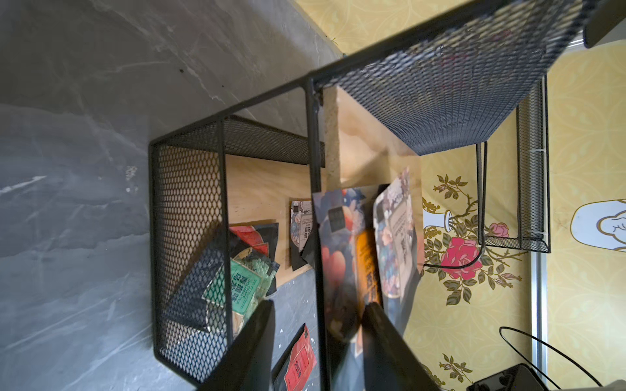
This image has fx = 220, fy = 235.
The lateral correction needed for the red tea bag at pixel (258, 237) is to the left.
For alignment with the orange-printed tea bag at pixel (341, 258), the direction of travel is right.
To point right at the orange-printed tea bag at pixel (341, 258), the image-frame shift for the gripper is up.
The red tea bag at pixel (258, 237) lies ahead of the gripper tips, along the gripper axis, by 13 centimeters.
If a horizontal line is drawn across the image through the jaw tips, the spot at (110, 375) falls below it.
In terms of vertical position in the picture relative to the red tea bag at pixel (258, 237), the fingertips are further down.
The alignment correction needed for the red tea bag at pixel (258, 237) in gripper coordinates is 6 centimeters to the left and 7 centimeters down.
